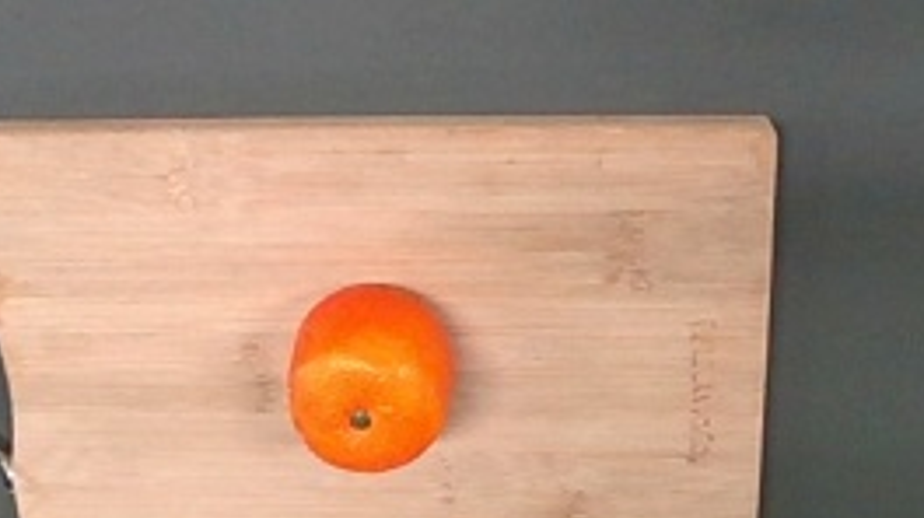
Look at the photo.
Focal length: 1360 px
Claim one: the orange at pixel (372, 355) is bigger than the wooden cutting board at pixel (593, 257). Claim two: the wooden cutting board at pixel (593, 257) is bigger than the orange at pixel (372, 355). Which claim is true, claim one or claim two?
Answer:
Claim two
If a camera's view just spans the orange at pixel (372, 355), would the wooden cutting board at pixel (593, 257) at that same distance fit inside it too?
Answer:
No
